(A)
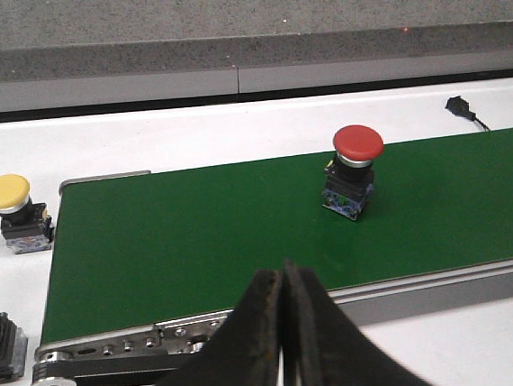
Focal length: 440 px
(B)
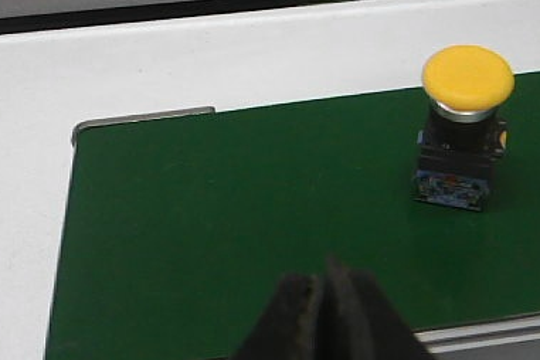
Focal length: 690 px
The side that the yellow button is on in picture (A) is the left.
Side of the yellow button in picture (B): right.
